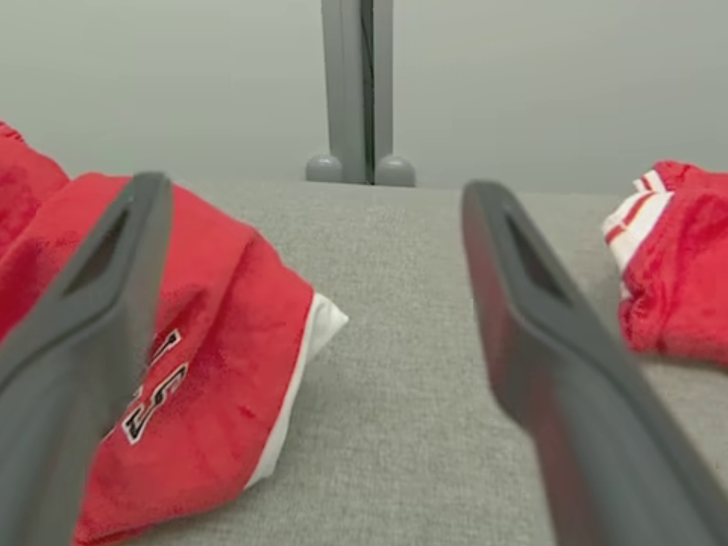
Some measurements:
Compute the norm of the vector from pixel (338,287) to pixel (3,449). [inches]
11.0 inches
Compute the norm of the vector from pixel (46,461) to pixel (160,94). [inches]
28.2 inches
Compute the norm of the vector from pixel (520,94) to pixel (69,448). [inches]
26.0 inches
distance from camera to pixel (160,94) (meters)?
Its depth is about 0.734 meters.
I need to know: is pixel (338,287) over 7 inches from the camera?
yep
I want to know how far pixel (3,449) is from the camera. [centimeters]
I'd estimate 6.7 centimeters.
